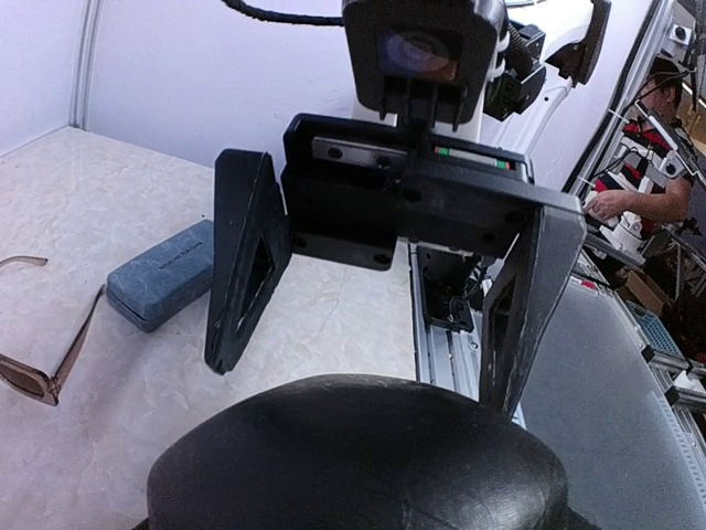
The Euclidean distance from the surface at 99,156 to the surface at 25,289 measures 13.5 inches.
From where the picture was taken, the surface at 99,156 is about 21.5 inches away.
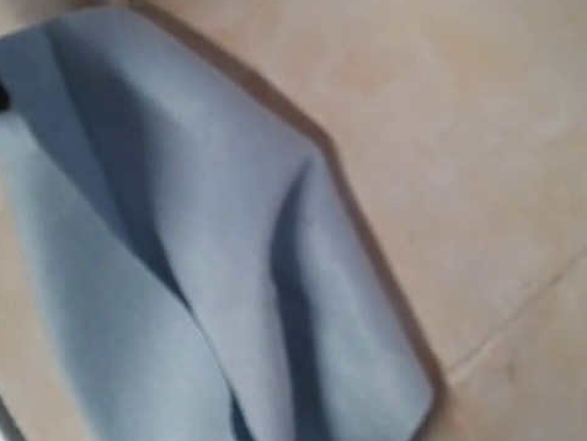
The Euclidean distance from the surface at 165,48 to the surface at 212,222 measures 1.4 inches.
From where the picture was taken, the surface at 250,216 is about 4.1 inches away.
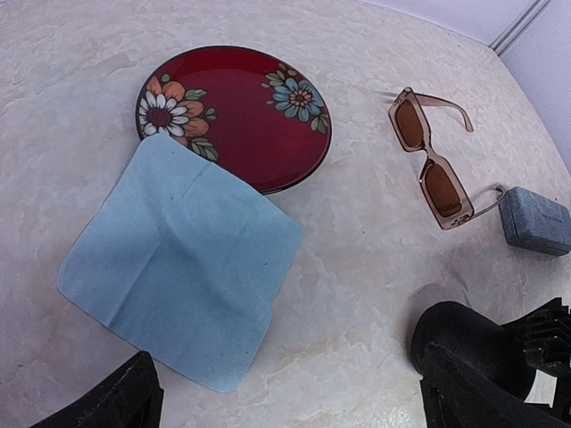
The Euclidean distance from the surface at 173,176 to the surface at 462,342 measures 8.9 inches.
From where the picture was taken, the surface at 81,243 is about 7.0 inches away.
